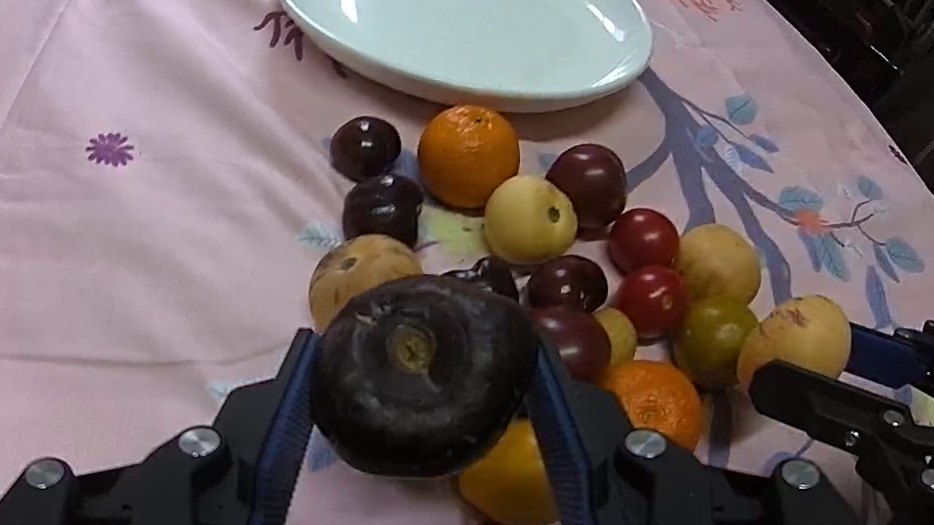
(1) compared to the white plate at pixel (447, 7), is the dark round fruit at pixel (422, 372) closer to or farther from the camera? Return JSON.
Solution: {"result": "closer"}
(2) If you start at the white plate at pixel (447, 7) and move toward the dark round fruit at pixel (422, 372) in the picture, do you go down or up? Return JSON.
Solution: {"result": "down"}
(3) Does the dark round fruit at pixel (422, 372) measure under 10 cm across? Return JSON.
Solution: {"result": true}
